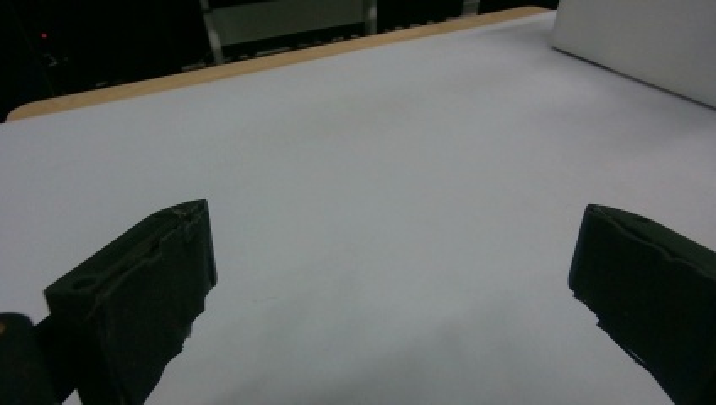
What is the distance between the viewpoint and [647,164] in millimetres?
267

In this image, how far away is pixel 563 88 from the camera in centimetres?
36.3

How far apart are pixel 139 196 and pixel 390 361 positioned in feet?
0.65

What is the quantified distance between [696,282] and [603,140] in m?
0.28

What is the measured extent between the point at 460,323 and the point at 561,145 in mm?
188

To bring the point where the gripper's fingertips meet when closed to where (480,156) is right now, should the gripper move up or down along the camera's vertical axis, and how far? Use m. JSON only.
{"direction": "up", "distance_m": 0.043}

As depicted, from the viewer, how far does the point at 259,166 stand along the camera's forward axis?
10.67 inches

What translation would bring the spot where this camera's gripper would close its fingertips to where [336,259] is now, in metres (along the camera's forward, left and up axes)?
(0.091, 0.021, -0.024)

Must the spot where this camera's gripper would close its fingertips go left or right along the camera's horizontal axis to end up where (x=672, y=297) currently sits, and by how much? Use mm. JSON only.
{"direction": "right", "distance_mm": 47}

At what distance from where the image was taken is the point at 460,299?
0.18m

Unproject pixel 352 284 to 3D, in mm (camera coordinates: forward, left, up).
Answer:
(191, 3, -42)

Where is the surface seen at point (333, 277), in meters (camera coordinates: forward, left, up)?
(0.195, 0.013, -0.040)

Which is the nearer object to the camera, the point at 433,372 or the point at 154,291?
the point at 154,291

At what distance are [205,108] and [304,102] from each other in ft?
0.30

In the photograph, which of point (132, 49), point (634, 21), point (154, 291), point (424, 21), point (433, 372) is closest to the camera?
point (154, 291)

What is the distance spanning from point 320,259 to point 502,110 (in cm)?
22.9

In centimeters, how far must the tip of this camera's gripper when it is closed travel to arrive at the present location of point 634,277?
6.2

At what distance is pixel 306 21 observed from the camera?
5.531 ft

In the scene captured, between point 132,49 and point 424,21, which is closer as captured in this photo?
point 132,49

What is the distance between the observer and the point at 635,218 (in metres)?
0.08

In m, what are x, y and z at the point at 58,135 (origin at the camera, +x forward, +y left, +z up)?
(0.307, 0.253, 0.057)

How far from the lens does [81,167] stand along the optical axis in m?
0.27

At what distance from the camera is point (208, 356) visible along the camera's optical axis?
16.3 cm

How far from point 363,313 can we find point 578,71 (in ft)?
1.23

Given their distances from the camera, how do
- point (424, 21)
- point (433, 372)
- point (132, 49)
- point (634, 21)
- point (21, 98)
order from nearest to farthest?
point (433, 372) → point (634, 21) → point (21, 98) → point (132, 49) → point (424, 21)

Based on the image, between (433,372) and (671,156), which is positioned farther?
(671,156)

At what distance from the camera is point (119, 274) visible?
6.1 cm
